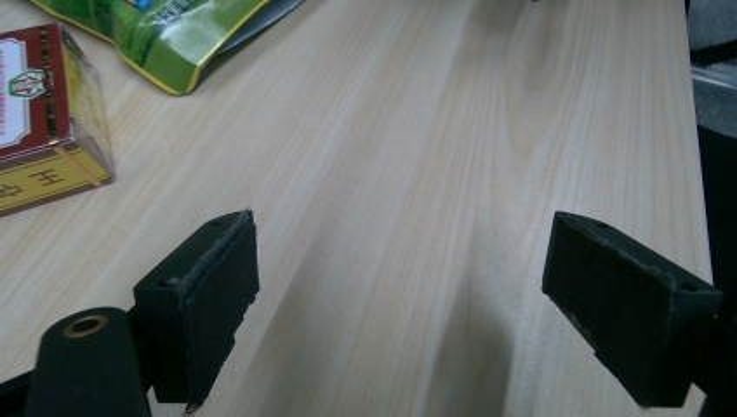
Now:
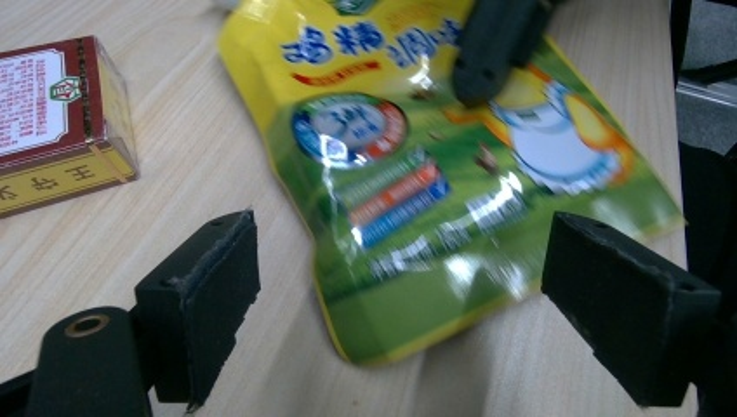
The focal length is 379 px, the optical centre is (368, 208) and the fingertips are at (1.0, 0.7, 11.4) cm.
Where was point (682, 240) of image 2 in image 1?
[704, 238]
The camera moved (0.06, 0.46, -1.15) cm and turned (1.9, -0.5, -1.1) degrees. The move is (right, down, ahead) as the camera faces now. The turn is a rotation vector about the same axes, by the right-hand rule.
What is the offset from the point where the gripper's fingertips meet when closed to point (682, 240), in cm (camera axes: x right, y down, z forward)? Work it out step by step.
In image 1: (704, 238)
Lens distortion: small
Corrected for the turn = (704, 238) rotated by (-1.9, 0.5, 1.1) degrees = (710, 258)
Parallax in x = 710 - 682 = 28 px
Pixels from centre = 710 - 368 = 342 px
Depth = (focal length * move right - pixels from centre * move ahead) / parallax = (379 * 0.06 - 342 * (-1.15)) / 28 = (22.74 - (-393.3)) / 28 = 416.04 / 28 = 14.9 cm
Right of the camera ~ 12.5 cm
Down from the camera ~ 1.3 cm
From the fingertips = (right, down, depth) - fingertips = (12.5, 1.3, 14.9) - (1.0, 0.7, 11.4) = (11.5, 0.6, 3.5) cm
If I closed now, would that point be between the fingertips? no
